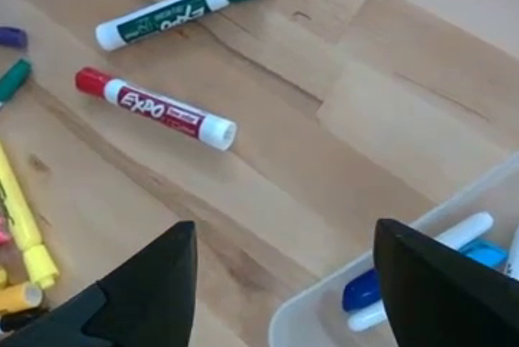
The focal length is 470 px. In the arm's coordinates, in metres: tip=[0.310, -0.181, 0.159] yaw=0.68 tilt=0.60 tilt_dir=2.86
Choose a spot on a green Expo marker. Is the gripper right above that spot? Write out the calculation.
Green Expo marker: pixel (183, 7)
Where the gripper would land: (375, 235)
Gap right in the picture ≈ -0.112 m
Gap up in the picture ≈ 0.140 m
Picture right, in the arm's axes = (cos(yaw), sin(yaw)) = (cos(0.68), sin(0.68)) = (0.778, 0.629)
Picture up, in the arm's axes = (-sin(yaw), cos(yaw)) = (-0.629, 0.778)
Move = gap right × picture right + gap up × picture up = -0.112 × (0.778, 0.629) + 0.140 × (-0.629, 0.778) = (-0.175, 0.038) m
Target = tip + move = (0.310, -0.181) + (-0.175, 0.038) = (0.135, -0.143) m
Length of the move = √((-0.175)² + 0.038²) = 0.179 m
Lined up (within 0.02 m)? 0.179 ≥ 0.02, so no
